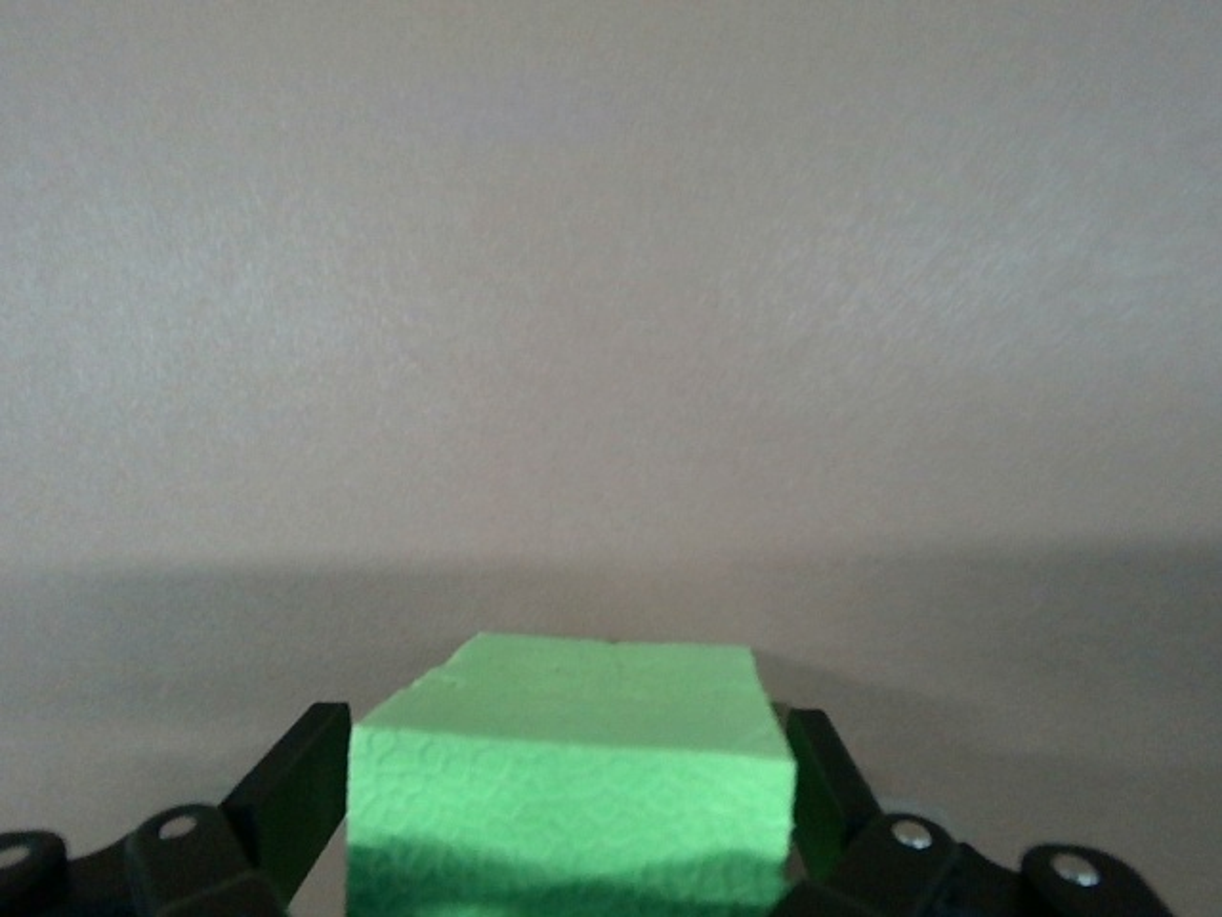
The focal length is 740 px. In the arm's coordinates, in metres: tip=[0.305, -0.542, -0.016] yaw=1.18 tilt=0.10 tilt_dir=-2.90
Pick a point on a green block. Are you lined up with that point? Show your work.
Green block: at (573, 738)
Spot straight below the gripper: (570, 746)
Error right in the picture ≈ 0.009 m
Error up in the picture ≈ 0.025 m
Picture right, in the arm's axes = (cos(yaw), sin(yaw)) = (cos(1.18), sin(1.18)) = (0.381, 0.925)
Picture up, in the arm's axes = (-sin(yaw), cos(yaw)) = (-0.925, 0.381)
Move = error right · picture right + error up · picture up = 0.009 · (0.381, 0.925) + 0.025 · (-0.925, 0.381) = (-0.020, 0.018) m
Goal = tip + move = (0.305, -0.542) + (-0.020, 0.018) = (0.285, -0.524) m
Length of the move = √((-0.020)² + 0.018²) = 0.027 m
Lined up (within 0.02 m)? 0.027 ≥ 0.02, so no
